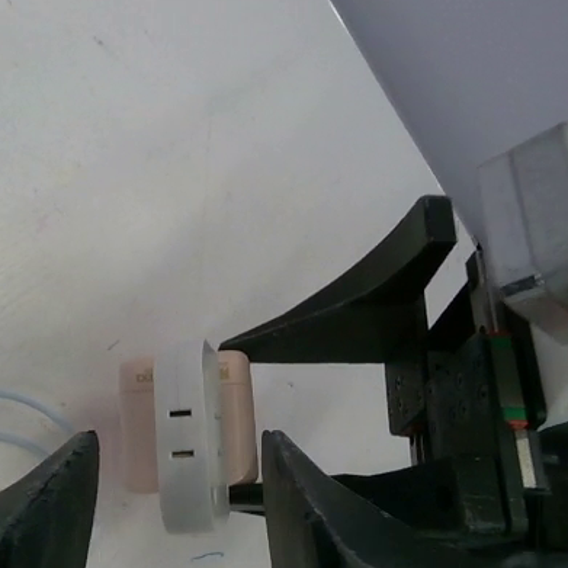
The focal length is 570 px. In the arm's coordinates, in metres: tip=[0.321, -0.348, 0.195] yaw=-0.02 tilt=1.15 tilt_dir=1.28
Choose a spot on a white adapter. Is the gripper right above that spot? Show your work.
White adapter: at (189, 440)
Spot straight below the gripper: (10, 456)
Error right in the image ≈ 0.030 m
Error up in the image ≈ 0.003 m
Image right, in the arm's axes = (cos(yaw), sin(yaw)) = (cos(-0.02), sin(-0.02)) = (1.000, -0.020)
Image up, in the arm's axes = (-sin(yaw), cos(yaw)) = (0.020, 1.000)
Move = error right · image right + error up · image up = 0.030 · (1.000, -0.020) + 0.003 · (0.020, 1.000) = (0.030, 0.002) m
Goal = tip + move = (0.321, -0.348) + (0.030, 0.002) = (0.351, -0.346) m
Distance to move = √(0.030² + 0.002²) = 0.030 m
Lined up (within 0.02 m)? 0.030 ≥ 0.02, so no
